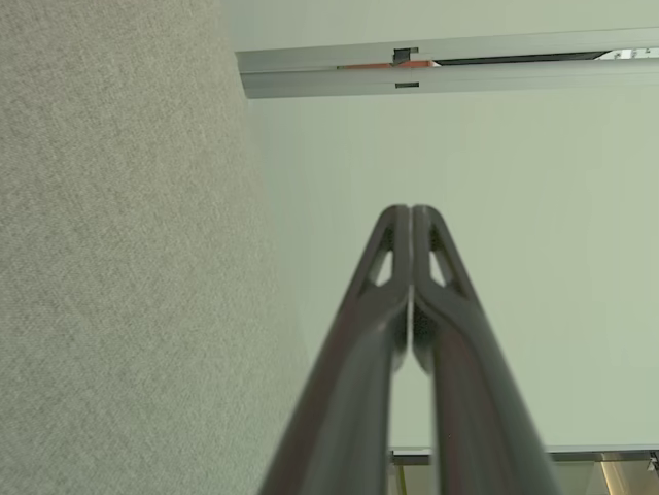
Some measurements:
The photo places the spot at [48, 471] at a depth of 0.211 m.
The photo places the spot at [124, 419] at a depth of 0.252 m.
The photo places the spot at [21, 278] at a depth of 0.194 m.
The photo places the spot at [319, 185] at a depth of 0.845 m.
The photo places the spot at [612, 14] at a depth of 0.592 m.
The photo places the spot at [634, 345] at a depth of 0.978 m.
